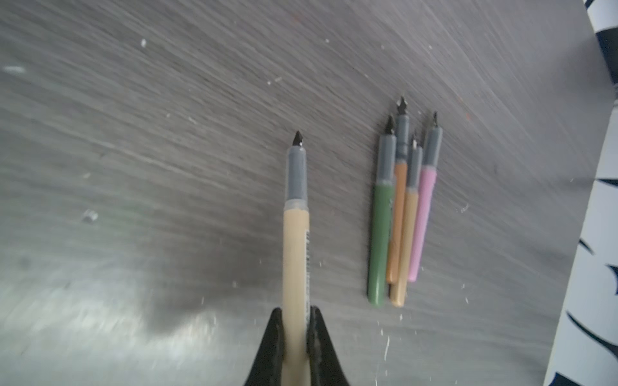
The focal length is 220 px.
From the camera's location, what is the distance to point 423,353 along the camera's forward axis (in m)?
0.193

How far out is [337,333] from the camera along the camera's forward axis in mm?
150

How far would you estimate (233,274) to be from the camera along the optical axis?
11.5 cm

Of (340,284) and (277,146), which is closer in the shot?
(277,146)

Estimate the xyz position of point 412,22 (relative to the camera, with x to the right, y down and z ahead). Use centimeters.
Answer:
(8.3, -11.5, 15.4)

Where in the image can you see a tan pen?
(296, 234)

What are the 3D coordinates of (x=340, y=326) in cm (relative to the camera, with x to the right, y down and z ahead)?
(3.1, 8.5, 15.0)

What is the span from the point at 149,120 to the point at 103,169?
0.086 ft

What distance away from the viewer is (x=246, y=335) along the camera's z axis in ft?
0.397

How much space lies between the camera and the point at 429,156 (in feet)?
0.528

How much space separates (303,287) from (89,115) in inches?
4.16

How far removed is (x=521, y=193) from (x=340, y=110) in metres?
0.260

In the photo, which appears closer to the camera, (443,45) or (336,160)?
(336,160)

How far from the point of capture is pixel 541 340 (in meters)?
0.312

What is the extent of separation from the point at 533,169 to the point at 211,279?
0.360 meters

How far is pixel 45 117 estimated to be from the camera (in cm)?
8.1

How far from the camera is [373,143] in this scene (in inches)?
5.88

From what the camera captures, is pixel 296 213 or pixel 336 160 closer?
pixel 296 213
